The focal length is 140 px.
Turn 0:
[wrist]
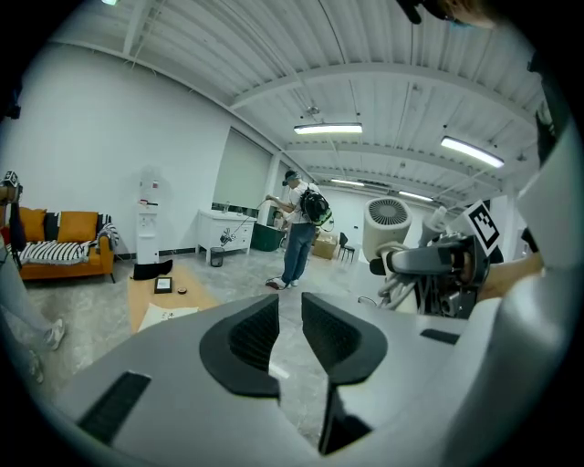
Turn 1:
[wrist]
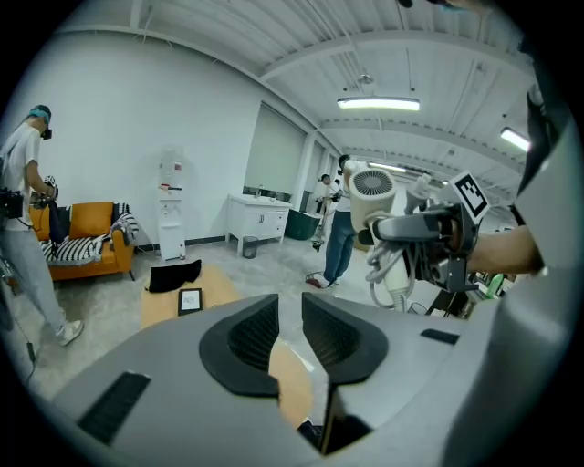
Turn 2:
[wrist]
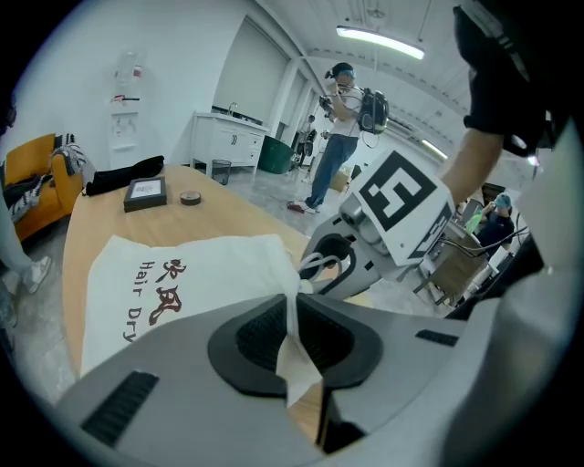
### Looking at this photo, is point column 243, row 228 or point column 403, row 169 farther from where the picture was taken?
point column 243, row 228

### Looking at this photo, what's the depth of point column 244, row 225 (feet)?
1.1 feet

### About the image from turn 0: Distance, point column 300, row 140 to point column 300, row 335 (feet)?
12.4 feet

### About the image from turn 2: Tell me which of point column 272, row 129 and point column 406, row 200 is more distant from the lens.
point column 272, row 129

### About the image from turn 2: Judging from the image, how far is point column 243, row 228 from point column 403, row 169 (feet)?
1.0 feet

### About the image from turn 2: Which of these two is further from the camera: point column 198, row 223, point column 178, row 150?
point column 178, row 150

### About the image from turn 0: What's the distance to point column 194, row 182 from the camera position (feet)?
6.3 feet

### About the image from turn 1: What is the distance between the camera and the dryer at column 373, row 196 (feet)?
0.6 feet

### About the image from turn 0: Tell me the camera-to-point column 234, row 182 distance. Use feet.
9.1 feet

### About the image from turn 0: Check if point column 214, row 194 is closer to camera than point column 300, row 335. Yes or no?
no

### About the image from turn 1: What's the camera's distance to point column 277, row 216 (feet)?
7.5 feet

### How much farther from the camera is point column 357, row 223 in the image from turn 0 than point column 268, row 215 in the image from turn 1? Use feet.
8.6 feet

